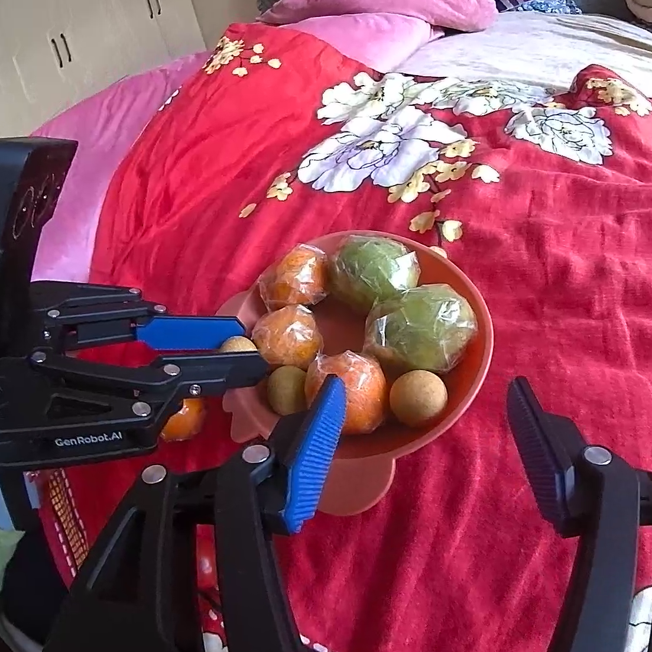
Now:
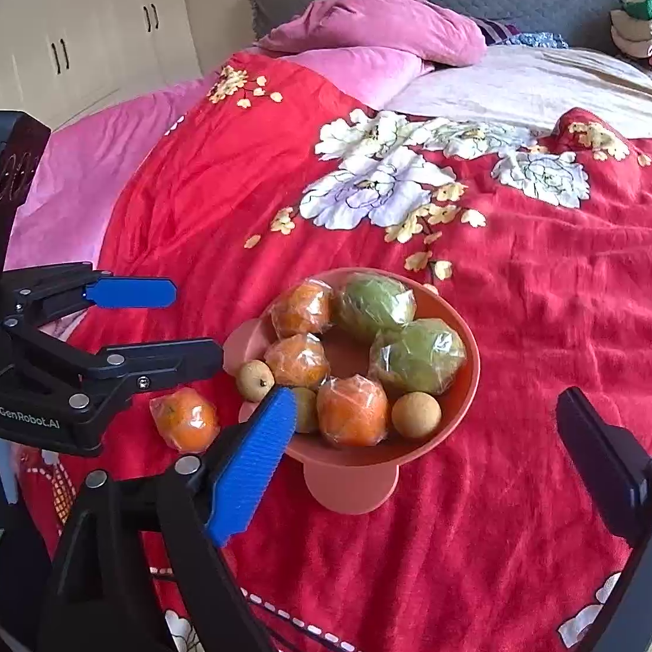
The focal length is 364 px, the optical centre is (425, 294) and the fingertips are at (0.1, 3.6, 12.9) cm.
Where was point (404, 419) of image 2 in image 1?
[403, 403]
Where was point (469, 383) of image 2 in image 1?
[480, 359]
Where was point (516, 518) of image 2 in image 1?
[533, 524]
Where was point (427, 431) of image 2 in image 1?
[430, 417]
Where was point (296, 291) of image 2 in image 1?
[285, 258]
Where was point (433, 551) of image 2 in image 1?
[435, 559]
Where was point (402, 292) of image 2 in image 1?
[403, 255]
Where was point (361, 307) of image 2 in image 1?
[356, 273]
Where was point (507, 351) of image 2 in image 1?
[525, 321]
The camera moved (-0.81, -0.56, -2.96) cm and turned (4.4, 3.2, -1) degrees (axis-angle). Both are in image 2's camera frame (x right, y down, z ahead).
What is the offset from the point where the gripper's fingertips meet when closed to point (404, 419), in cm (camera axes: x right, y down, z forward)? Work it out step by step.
In image 1: (403, 403)
Lens distortion: small
Without the rotation = (403, 403) rotated by (-4.4, -3.2, 1) degrees = (379, 434)
Disparity in x = 379 − 404 = -25 px
Pixels from centre = 379 − 425 = -46 px
Depth = (focal length × move right − pixels from centre × move ahead) / disparity = (364 × (-0.81) − (-46) × (-2.96)) / (-25) = (-294.84 − 136.16) / (-25) = -431 / (-25) = 17.2 cm
Right of the camera ≈ -1.0 cm
Down from the camera ≈ 6.2 cm
Offset = (right, down, depth) − fingertips = (-1.0, 6.2, 17.2) − (0.1, 3.6, 12.9) = (-1.1, 2.6, 4.3) cm
Between the fingers? no
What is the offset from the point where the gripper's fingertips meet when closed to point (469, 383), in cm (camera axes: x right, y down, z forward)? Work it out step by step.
In image 1: (480, 359)
Lens distortion: small
Without the rotation = (480, 359) rotated by (-4.4, -3.2, 1) degrees = (459, 389)
Disparity in x = 459 − 469 = -10 px
Pixels from centre = 459 − 425 = 34 px
Depth = (focal length × move right − pixels from centre × move ahead) / disparity = (364 × (-0.81) − 34 × (-2.96)) / (-10) = (-294.84 − (-100.64)) / (-10) = -194.2 / (-10) = 19.4 cm
Right of the camera ≈ 2.4 cm
Down from the camera ≈ 4.9 cm
Offset = (right, down, depth) − fingertips = (2.4, 4.9, 19.4) − (0.1, 3.6, 12.9) = (2.3, 1.3, 6.5) cm
Between the fingers? no
